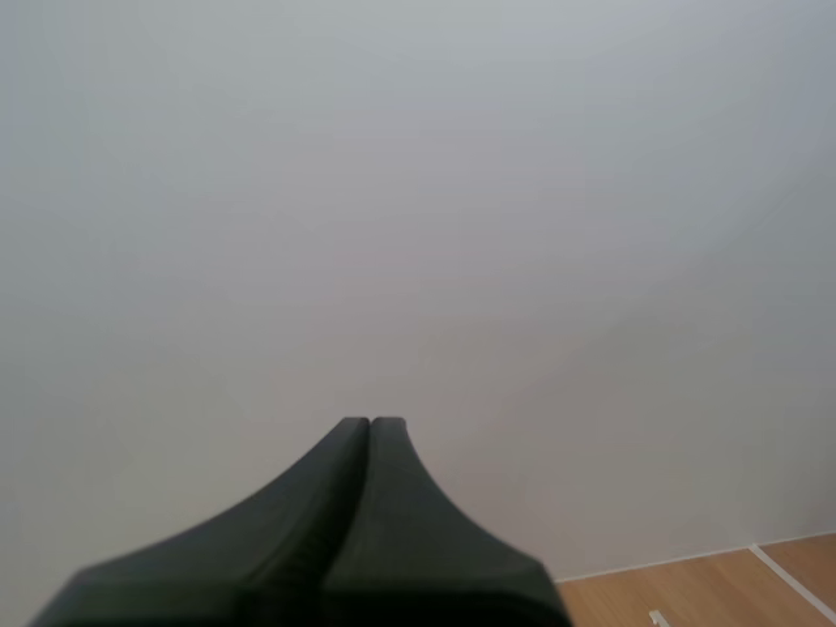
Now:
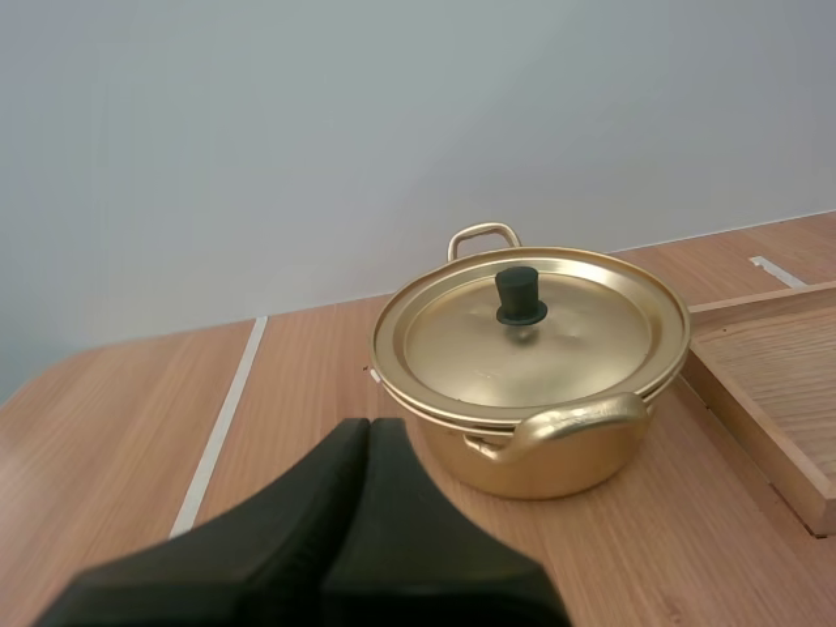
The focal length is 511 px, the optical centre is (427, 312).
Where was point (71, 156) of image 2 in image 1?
[56, 506]
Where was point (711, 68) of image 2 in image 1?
[609, 456]
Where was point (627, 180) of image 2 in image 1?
[547, 531]
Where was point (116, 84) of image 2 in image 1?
[118, 454]
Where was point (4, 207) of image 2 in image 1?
out of view
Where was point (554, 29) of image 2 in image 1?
[489, 429]
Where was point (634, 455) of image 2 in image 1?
out of view
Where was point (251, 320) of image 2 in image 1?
out of view
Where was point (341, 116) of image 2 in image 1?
hidden
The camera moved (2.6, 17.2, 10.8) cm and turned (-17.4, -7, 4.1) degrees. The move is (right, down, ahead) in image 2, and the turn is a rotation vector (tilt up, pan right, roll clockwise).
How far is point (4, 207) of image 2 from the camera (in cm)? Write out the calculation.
In image 1: out of view, so can't triangulate
Depth by eye ≈ 42.0 cm
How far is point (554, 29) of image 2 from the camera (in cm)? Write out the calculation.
In image 1: (489, 429)
Lens distortion: small
With the camera's turn undone = (489, 429) rotated by (17.4, 7, -4.1) degrees = (555, 266)
Shift in y = 266 - 29 = 237 px
Pixels from centre = 266 - 312 = -46 px
Depth = (focal length * move down - pixels from centre * move ahead) / shift = (511 * 17.2 - (-46) * 10.8) / 237 = (8789.2 - (-496.8)) / 237 = 9286 / 237 = 39.2 cm
